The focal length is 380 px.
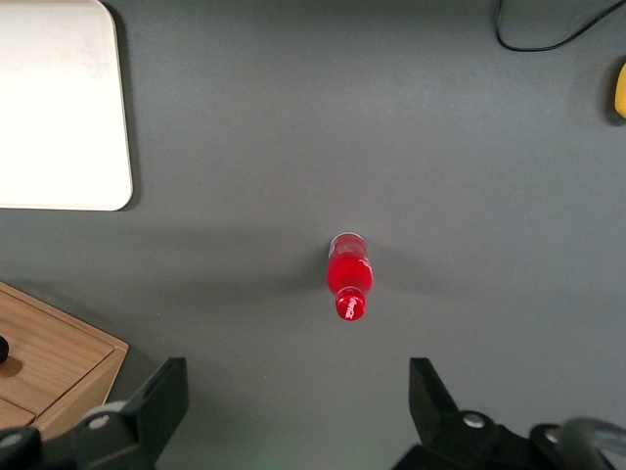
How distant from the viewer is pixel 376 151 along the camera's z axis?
1.633 ft

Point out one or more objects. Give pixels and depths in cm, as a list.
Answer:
- cabinet (53, 357): 50.2 cm

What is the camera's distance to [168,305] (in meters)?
0.572

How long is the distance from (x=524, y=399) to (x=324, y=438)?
32.4 cm

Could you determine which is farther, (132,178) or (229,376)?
(229,376)

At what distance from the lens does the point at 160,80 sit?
19.26 inches

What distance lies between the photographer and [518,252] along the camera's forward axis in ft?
1.713

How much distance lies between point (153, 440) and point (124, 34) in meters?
0.521

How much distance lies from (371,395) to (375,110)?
1.403ft

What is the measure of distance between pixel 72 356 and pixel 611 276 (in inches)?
30.00

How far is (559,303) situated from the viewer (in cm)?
53.8

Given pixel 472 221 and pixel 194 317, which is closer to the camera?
pixel 472 221

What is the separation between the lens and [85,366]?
1.686ft

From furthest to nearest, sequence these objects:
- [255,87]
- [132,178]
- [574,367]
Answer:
[574,367], [132,178], [255,87]

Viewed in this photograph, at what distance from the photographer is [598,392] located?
1.877 feet

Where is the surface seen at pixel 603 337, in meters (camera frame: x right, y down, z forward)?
(0.420, 0.150, 0.549)

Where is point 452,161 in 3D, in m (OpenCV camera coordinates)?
(0.178, -0.098, 0.496)

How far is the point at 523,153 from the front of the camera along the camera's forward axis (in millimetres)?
489
